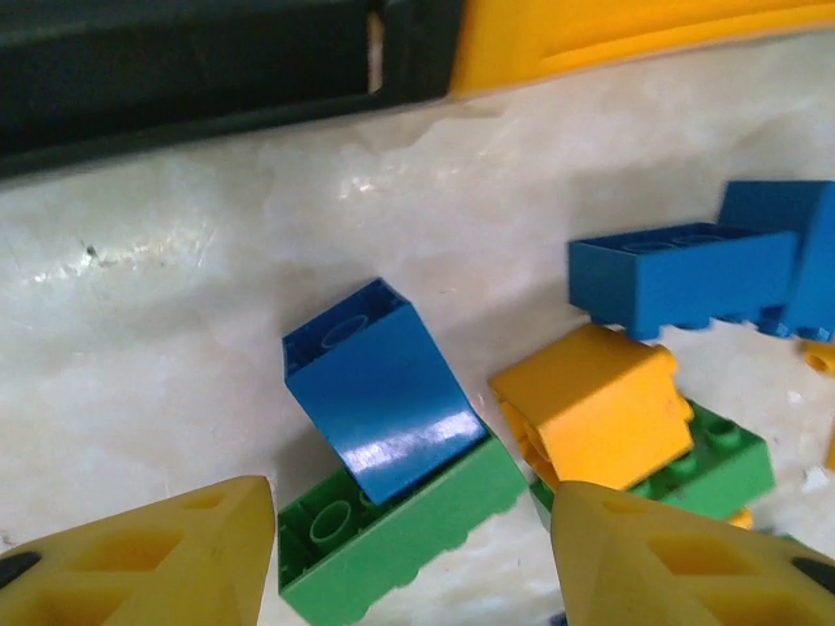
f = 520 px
For the blue lego seen at [367, 371], the width is 3.1 cm.
In the real world, the longest dimension of the blue lego seen at [367, 371] is about 4.9 cm.
The image puts the green brick seen at [346, 548] at a depth of 12.1 cm.
In the real scene, the green brick seen at [346, 548] and the blue brick seen at [799, 208] are separated by 14.6 cm, point to point.
